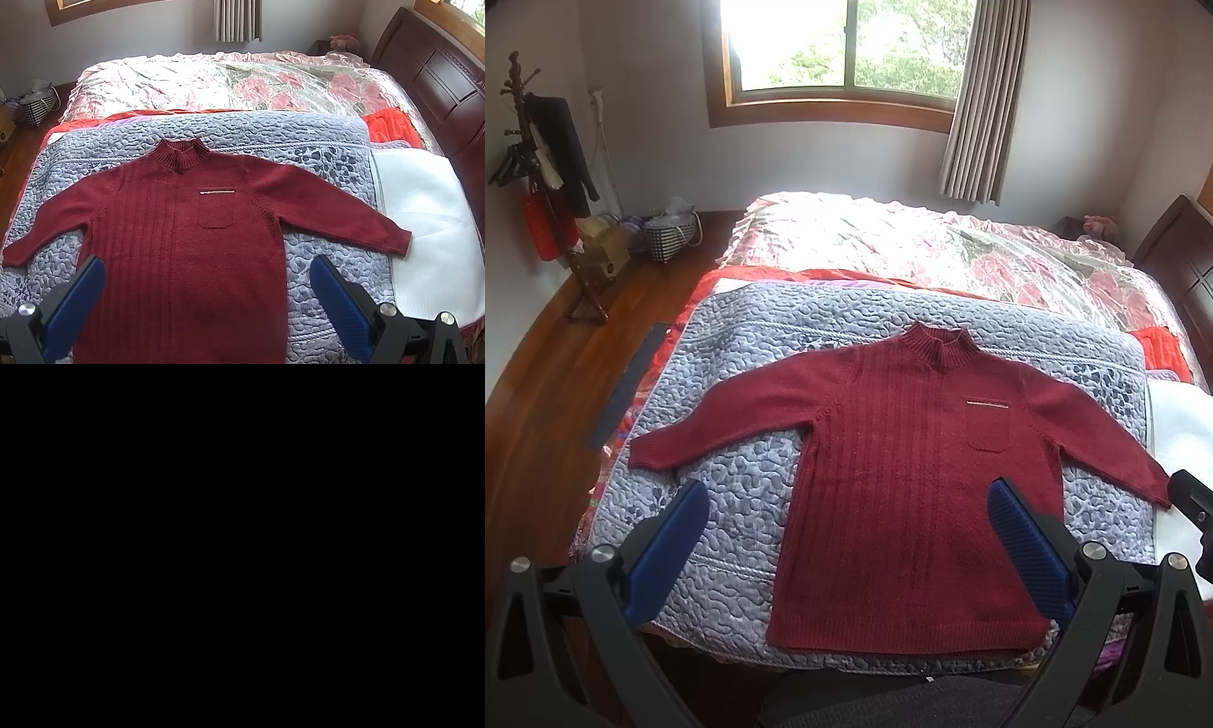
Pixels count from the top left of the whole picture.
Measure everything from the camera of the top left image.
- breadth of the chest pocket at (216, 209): 3.4 in.
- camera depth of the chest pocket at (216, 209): 23.1 in.
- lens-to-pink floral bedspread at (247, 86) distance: 47.7 in.
